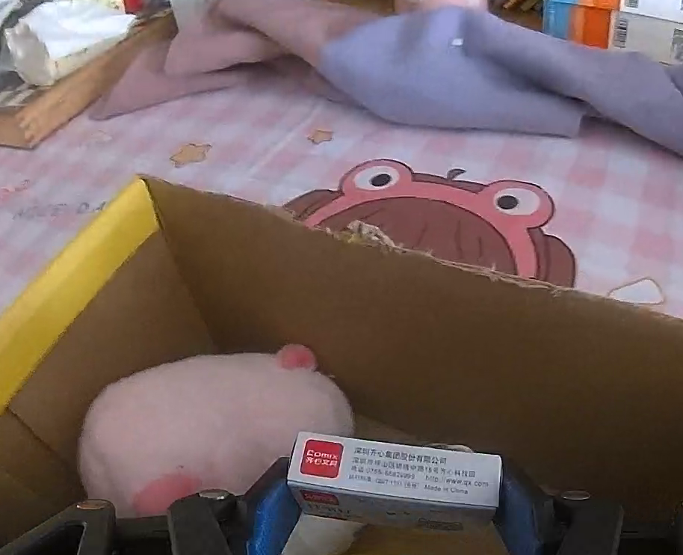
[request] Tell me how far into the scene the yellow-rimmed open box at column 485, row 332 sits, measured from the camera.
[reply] approx. 6.2 in
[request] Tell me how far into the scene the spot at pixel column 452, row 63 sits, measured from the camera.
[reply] approx. 14.9 in
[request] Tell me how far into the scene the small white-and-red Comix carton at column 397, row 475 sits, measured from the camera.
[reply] approx. 4.7 in
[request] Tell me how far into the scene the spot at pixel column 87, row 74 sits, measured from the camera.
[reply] approx. 22.2 in
